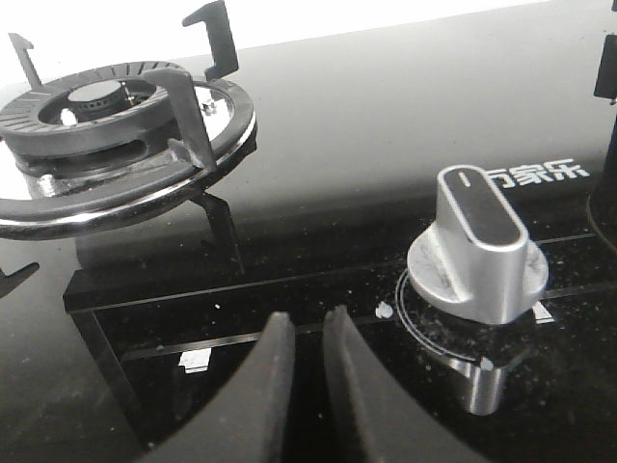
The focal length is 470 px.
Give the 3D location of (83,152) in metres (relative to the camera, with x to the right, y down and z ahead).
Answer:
(-0.137, -0.035, 0.288)

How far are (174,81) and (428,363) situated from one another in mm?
182

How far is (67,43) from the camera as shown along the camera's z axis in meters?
0.56

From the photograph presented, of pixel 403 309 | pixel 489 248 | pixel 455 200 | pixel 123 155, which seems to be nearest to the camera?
pixel 489 248

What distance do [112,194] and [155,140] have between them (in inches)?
2.30

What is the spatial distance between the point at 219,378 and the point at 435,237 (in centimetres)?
8.4

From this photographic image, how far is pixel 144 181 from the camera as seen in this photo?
254 millimetres

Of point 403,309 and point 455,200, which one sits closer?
point 455,200

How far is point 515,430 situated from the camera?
125mm

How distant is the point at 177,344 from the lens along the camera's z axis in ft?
0.55

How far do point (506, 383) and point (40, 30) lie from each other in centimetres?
60.0

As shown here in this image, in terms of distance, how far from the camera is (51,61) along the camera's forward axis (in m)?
0.56

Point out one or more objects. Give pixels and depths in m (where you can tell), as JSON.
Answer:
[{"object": "silver knob", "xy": [477, 242], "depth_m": 0.127}, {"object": "empty burner", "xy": [107, 116]}]

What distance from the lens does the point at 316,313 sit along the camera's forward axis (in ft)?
0.56

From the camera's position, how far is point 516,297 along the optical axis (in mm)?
133

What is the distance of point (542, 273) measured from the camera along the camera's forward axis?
144 mm

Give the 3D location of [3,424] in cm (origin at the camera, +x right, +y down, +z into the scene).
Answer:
(-9.5, 6.7, 14.7)

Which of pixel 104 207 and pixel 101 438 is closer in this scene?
pixel 101 438
